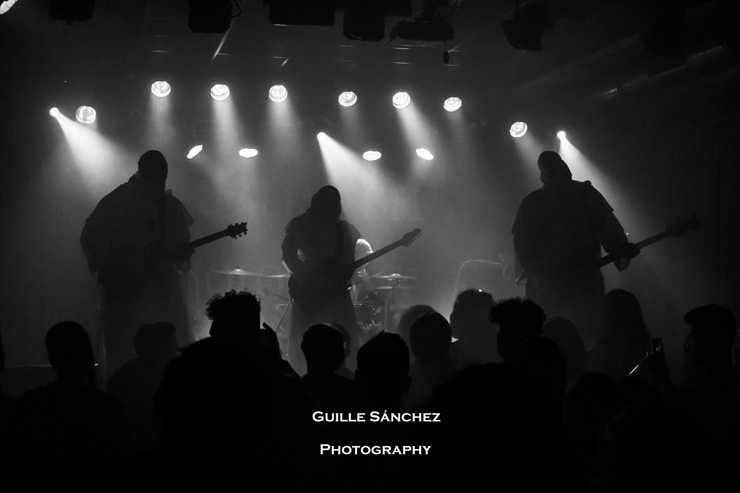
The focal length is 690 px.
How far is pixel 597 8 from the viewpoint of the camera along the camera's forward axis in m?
7.86

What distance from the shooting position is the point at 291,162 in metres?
12.5

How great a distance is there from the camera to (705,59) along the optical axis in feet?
22.9

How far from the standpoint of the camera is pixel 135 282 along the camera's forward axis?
5.37m

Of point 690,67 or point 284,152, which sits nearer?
point 690,67

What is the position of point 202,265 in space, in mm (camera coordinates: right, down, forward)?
(-3045, 347, 12484)

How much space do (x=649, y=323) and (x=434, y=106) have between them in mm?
4977

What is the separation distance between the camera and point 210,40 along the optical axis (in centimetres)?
953

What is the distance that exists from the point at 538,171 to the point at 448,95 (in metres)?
1.98

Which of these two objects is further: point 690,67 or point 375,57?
point 375,57

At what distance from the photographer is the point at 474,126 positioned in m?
11.8

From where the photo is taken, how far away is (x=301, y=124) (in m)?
11.7

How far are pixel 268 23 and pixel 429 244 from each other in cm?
569

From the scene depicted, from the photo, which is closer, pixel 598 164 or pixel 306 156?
pixel 598 164

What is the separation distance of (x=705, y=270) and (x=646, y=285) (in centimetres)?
104

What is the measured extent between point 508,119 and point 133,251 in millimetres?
7457

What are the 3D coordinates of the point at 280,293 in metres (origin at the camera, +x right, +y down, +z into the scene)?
(-1.38, 0.73, 10.59)

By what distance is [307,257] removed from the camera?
6.26 meters

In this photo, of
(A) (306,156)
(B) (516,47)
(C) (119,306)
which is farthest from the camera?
(A) (306,156)

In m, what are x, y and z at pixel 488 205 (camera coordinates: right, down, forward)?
(2.18, -0.75, 12.57)

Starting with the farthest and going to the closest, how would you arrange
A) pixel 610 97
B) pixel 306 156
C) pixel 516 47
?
pixel 306 156 → pixel 610 97 → pixel 516 47

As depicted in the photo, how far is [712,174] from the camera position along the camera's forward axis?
8656 mm

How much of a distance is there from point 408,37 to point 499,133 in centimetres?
527
